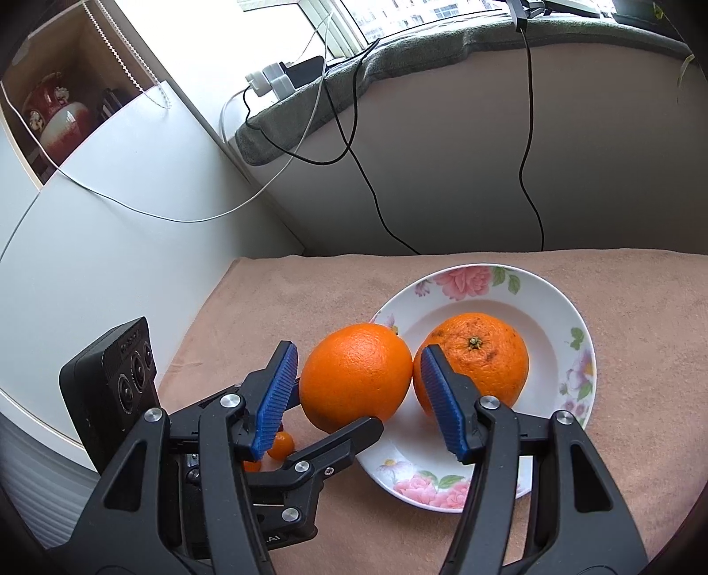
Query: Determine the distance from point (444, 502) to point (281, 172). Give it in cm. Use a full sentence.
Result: The vector from point (444, 502) to point (281, 172) has a length of 50.8 centimetres.
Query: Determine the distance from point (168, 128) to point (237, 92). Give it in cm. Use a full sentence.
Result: The vector from point (168, 128) to point (237, 92) has a length of 18.1 centimetres.
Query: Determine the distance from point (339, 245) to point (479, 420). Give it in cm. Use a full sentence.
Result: The vector from point (339, 245) to point (479, 420) has a length of 51.8 centimetres.
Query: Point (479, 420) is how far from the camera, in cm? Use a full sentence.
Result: Point (479, 420) sits 7.1 centimetres from the camera.
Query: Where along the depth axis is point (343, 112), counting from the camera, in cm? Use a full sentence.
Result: Seen from the camera, point (343, 112) lies at a depth of 31.2 centimetres.
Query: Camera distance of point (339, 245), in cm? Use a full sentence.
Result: Judging by eye, point (339, 245) is 57.1 centimetres from the camera.
